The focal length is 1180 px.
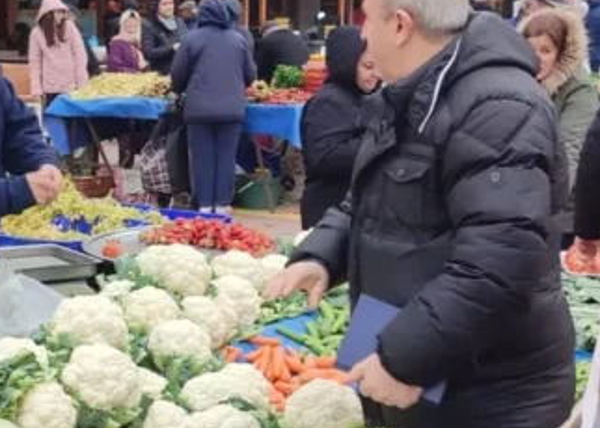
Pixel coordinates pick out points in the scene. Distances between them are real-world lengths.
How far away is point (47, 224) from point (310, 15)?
19.6 metres

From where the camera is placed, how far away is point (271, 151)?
435 inches

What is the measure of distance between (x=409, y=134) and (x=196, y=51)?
685 centimetres

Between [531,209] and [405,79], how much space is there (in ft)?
1.29

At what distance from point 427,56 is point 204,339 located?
4.54 ft

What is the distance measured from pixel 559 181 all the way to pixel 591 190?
72.7 inches

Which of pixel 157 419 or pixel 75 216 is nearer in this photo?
pixel 157 419

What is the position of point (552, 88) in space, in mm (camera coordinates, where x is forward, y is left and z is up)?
(5461, -1136, 568)

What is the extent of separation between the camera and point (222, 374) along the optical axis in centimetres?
322

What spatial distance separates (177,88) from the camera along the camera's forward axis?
939 cm

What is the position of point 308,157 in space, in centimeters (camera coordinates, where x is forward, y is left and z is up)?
(536, -4, 26)

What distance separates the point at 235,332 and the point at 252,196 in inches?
262

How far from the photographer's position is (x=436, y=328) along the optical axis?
2322 millimetres

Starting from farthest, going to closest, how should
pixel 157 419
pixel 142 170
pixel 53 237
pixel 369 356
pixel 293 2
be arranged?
pixel 293 2
pixel 142 170
pixel 53 237
pixel 157 419
pixel 369 356

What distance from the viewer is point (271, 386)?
140 inches

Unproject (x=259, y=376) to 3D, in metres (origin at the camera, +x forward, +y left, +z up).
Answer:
(3.31, 0.11, -0.46)

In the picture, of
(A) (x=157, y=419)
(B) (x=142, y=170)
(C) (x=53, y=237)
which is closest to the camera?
(A) (x=157, y=419)

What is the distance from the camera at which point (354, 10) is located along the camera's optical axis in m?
25.6

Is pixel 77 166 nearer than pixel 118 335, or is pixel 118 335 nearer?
pixel 118 335

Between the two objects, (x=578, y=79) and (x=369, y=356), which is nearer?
(x=369, y=356)

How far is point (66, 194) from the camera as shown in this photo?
6933mm

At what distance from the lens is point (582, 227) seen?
15.0 ft

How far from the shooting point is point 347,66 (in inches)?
205
